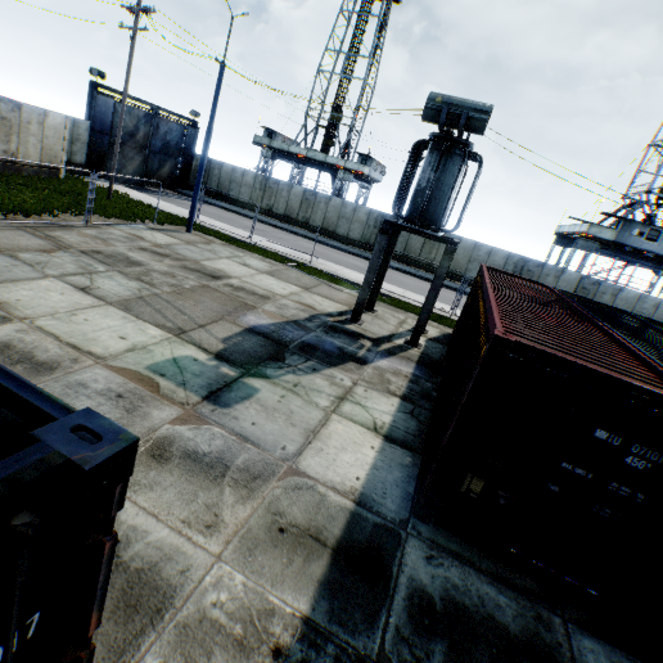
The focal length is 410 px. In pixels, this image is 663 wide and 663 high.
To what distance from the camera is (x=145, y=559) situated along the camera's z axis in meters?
4.40

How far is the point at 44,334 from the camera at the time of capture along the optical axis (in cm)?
759

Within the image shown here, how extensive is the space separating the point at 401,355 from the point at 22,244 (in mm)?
11794

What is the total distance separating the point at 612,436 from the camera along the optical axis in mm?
5315

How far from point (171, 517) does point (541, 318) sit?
7584 millimetres

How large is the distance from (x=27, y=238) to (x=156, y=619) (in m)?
12.6

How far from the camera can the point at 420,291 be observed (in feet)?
83.5

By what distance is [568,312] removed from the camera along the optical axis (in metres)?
10.7

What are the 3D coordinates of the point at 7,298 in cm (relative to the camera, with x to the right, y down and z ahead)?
(-693, -71, 837)

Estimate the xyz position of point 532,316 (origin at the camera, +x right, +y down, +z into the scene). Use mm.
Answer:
(3967, -325, 8388)

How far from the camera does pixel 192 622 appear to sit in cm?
402

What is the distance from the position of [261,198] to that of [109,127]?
1298 cm

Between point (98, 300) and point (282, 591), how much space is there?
8.08 meters

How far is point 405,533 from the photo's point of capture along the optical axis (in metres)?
6.00

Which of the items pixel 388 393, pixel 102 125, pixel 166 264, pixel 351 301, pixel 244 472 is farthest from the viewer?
pixel 102 125

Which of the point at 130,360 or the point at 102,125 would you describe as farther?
the point at 102,125

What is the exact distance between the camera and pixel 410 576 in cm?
537

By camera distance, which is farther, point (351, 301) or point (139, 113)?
point (139, 113)

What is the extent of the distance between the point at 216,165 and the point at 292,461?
3612cm

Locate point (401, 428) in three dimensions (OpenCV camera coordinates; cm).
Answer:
(142, 195, 868)

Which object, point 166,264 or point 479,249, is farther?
point 479,249

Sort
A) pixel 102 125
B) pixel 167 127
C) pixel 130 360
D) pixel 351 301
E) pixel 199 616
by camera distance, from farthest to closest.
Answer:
pixel 167 127, pixel 102 125, pixel 351 301, pixel 130 360, pixel 199 616

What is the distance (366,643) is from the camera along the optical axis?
14.5 ft
